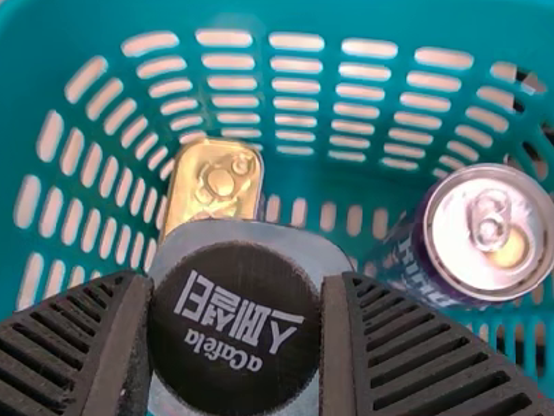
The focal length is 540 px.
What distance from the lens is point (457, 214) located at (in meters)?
0.213

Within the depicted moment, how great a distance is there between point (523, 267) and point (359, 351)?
0.138m

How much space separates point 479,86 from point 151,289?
0.200 metres

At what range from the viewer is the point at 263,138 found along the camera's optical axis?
13.21 inches

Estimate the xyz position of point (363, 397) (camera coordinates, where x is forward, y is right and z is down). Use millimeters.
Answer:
(82, 13, 30)

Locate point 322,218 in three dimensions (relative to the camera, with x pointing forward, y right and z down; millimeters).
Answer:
(366, 31, 7)

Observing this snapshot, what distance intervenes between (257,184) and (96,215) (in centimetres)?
9.8

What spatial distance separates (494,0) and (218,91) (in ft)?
0.463

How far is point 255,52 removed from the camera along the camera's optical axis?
259 millimetres

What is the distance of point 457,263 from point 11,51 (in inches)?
7.27

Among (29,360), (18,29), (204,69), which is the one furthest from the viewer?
(204,69)

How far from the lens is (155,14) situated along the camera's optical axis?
23.2 cm

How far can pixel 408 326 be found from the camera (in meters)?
0.103

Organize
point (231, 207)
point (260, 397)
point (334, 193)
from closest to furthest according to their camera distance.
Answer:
point (260, 397)
point (231, 207)
point (334, 193)

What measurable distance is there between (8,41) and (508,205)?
197 millimetres

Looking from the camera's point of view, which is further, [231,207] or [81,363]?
[231,207]

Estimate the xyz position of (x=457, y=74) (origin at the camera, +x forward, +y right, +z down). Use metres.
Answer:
(0.252, 0.084, -0.062)

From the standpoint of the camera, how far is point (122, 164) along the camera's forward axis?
290 mm

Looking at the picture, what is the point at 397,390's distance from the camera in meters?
0.084

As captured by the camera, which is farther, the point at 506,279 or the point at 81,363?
the point at 506,279

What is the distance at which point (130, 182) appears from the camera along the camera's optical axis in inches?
11.88

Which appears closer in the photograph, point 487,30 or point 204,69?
point 487,30

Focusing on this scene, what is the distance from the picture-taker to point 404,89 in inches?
10.69
